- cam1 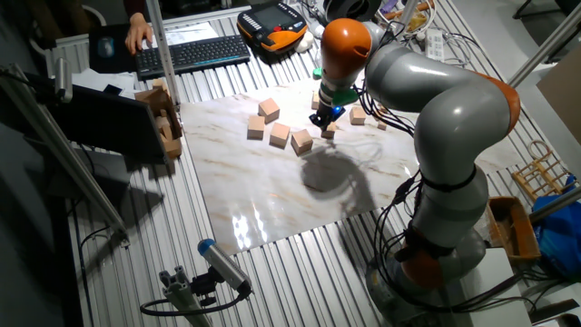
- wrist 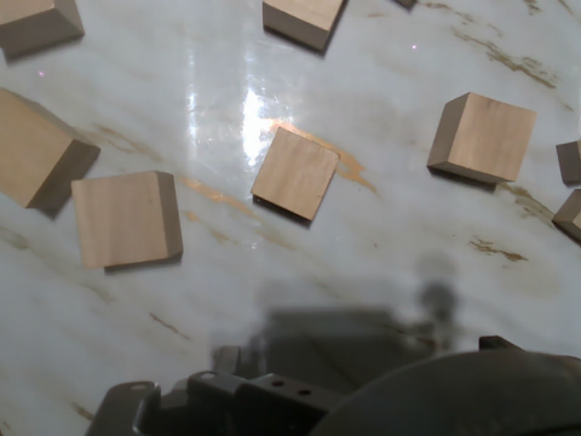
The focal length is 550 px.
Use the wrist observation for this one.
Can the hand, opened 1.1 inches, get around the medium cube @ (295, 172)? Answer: no
